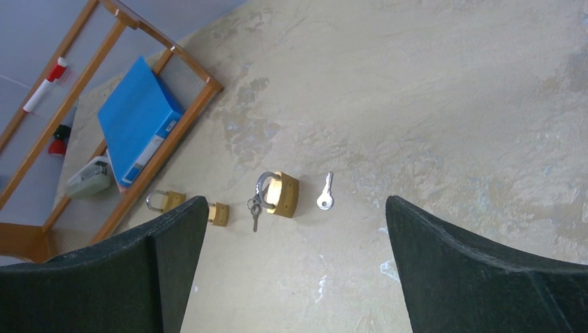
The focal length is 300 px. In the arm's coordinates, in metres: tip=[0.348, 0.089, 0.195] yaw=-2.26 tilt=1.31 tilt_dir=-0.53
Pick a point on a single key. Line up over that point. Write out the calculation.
Single key: pixel (325, 198)
Going straight down, the gripper lands at: (392, 243)
Error right in the image: about -0.070 m
Error up in the image: about 0.056 m
Image right, in the arm's axes = (cos(yaw), sin(yaw)) = (cos(-2.26), sin(-2.26)) = (-0.636, -0.772)
Image up, in the arm's axes = (-sin(yaw), cos(yaw)) = (0.772, -0.636)
Move = error right * image right + error up * image up = -0.070 * (-0.636, -0.772) + 0.056 * (0.772, -0.636) = (0.088, 0.018) m
Goal = tip + move = (0.348, 0.089) + (0.088, 0.018) = (0.436, 0.107) m
Distance to move = sqrt(0.088^2 + 0.018^2) = 0.090 m
Lined up already (within 0.02 m)? 0.090 >= 0.02, so no
